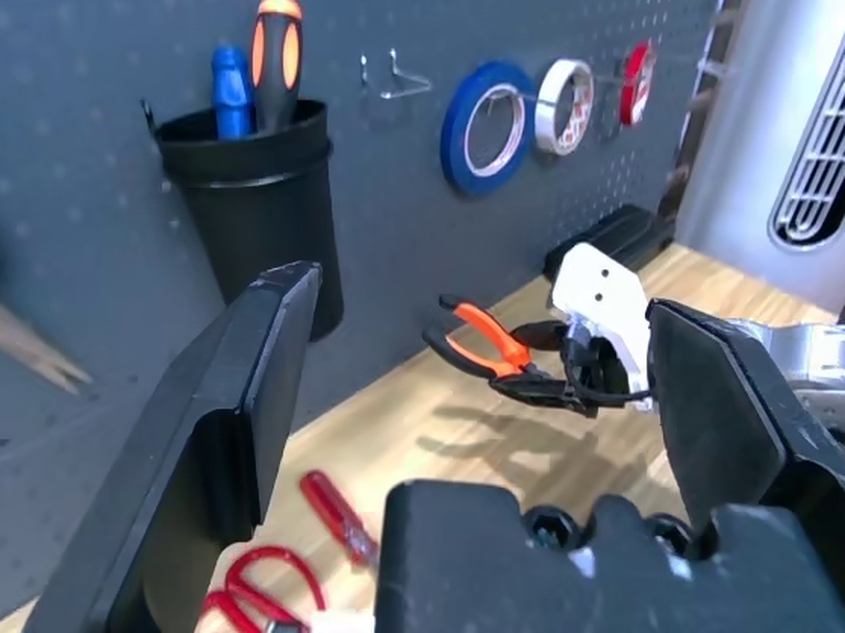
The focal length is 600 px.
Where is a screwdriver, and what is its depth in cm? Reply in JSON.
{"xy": [276, 49], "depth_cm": 29.8}
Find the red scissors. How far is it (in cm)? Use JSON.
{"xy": [238, 594], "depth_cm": 41.1}
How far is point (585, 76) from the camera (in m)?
0.59
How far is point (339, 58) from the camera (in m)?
0.39
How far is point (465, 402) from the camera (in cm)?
56.4
